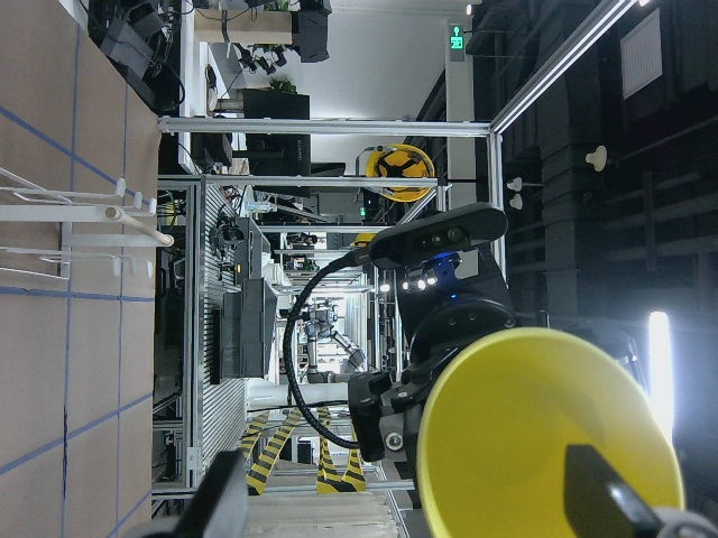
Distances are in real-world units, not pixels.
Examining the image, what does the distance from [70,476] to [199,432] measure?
0.889m

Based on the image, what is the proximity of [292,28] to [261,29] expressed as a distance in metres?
0.119

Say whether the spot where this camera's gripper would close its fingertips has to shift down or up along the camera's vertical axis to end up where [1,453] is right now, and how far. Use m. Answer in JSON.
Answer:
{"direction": "down", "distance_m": 0.186}

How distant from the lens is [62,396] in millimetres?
857

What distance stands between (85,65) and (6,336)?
20.65 inches

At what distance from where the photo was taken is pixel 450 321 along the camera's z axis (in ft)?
0.977

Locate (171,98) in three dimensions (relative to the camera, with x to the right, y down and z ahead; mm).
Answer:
(-498, -452, 1357)

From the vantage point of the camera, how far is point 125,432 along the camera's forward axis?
1109 millimetres

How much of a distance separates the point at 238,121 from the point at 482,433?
49.92 inches

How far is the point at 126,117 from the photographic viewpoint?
113.6cm

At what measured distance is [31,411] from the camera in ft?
2.506

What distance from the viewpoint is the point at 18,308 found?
2.392 ft

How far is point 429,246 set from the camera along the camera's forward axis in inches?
12.60

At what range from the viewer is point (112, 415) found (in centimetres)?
105.6

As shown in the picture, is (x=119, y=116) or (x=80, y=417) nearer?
(x=80, y=417)

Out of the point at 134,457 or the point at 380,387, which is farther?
the point at 134,457

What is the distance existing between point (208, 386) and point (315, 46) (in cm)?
140.8

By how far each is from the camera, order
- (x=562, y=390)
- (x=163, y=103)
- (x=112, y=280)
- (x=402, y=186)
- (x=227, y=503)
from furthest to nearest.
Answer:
1. (x=402, y=186)
2. (x=163, y=103)
3. (x=112, y=280)
4. (x=562, y=390)
5. (x=227, y=503)

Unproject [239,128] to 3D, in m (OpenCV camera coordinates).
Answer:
(-0.314, -0.367, 1.334)

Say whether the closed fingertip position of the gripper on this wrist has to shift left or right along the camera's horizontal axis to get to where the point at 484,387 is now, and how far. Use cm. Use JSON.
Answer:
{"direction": "right", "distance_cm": 3.5}

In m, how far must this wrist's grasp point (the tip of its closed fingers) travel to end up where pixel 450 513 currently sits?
0.046

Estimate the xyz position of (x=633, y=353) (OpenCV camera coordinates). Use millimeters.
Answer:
(122, 37, 234)

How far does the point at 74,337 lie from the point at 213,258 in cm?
110.5

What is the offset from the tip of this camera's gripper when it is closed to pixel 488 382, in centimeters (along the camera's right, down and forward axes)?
(3.6, -1.4, 4.0)

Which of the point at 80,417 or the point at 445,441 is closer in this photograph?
the point at 445,441

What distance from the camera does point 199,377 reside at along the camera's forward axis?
5.780 ft

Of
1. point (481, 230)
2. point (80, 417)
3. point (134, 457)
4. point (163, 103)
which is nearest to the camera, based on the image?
point (481, 230)
